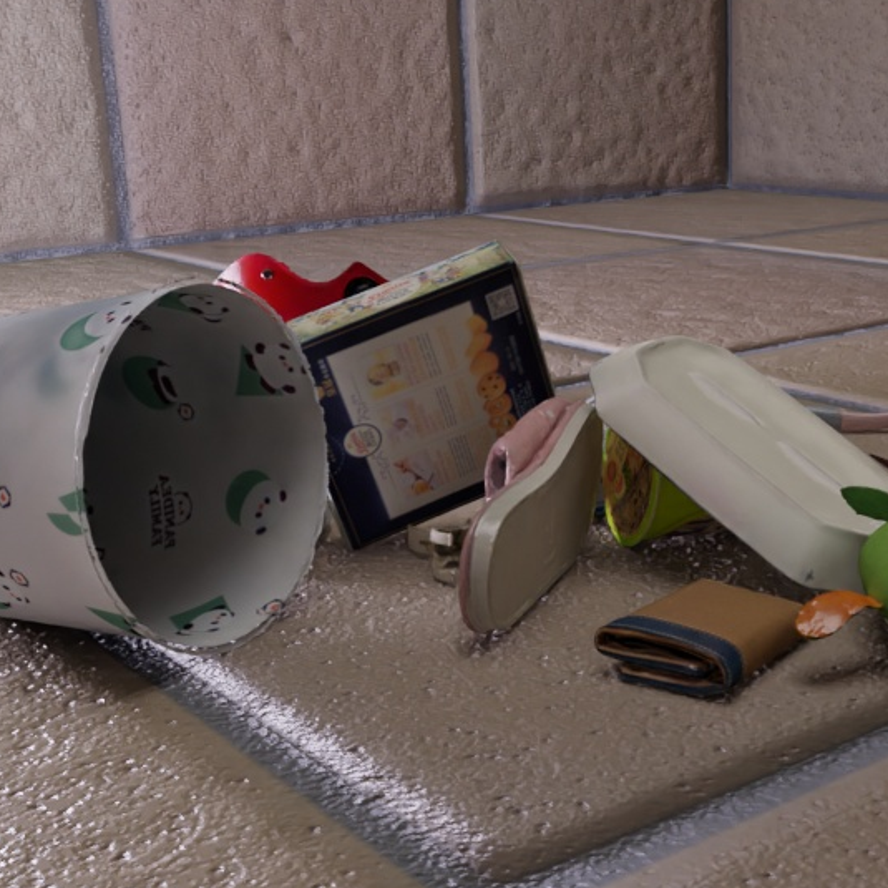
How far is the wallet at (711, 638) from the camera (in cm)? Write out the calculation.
Edge pixels: (623, 682), (793, 601)
Actual size ≈ 11.1 cm
Size in the image = √((793 − 623)² + (682 − 601)²) = 188 px
Focal length ≈ 1520 px
Depth = focal length × actual size ÷ size in the image = 1520 × 11.1 ÷ 188 = 89.7 cm
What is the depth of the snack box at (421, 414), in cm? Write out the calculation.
Edge pixels: (326, 453), (548, 365)
Actual size ≈ 17.1 cm
Size in the image = √((548 − 326)² + (453 − 365)²) = 239 px
Depth = focal length × actual size ÷ size in the image = 1520 × 17.1 ÷ 239 = 108.8 cm
